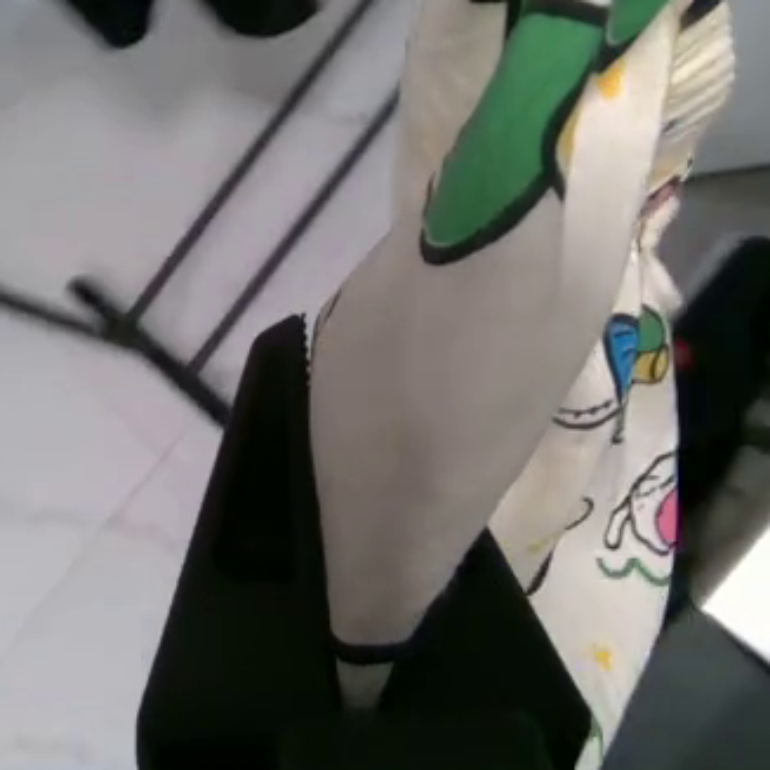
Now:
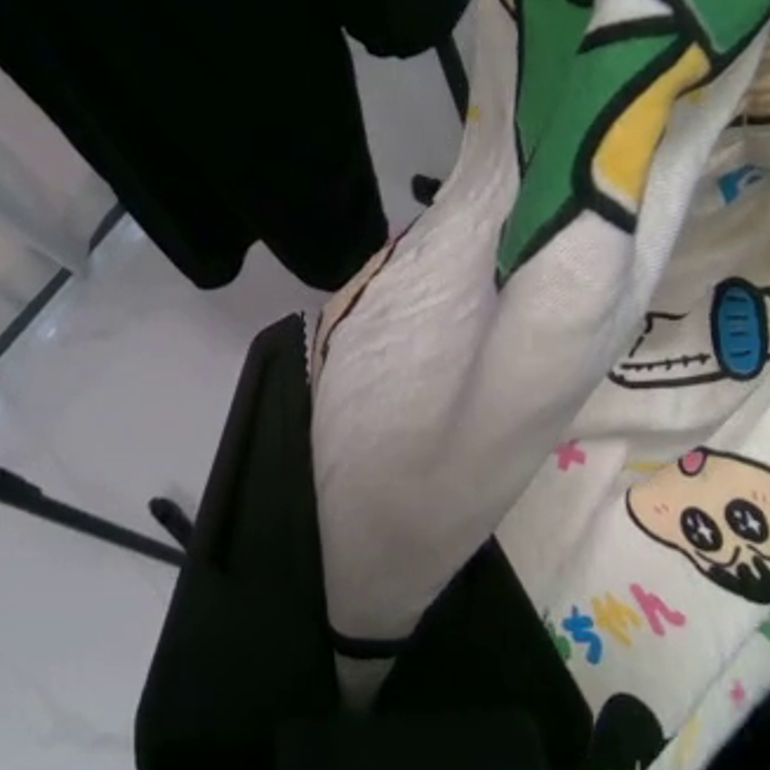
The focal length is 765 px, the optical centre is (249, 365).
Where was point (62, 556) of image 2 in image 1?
out of view
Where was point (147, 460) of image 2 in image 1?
[65, 244]
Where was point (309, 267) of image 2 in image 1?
[232, 4]
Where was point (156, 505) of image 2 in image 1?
[79, 283]
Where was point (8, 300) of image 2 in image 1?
out of view
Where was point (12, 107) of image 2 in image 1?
out of view
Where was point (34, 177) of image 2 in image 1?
out of view
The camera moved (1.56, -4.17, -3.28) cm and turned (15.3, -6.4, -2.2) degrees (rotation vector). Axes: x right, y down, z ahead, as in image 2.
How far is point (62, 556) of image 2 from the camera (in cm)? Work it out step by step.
Match in image 1: out of view, so can't triangulate
Depth by eye ≈ 138.3 cm
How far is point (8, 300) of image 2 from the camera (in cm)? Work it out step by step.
Match in image 1: out of view, so can't triangulate
Depth by eye ≈ 163.5 cm
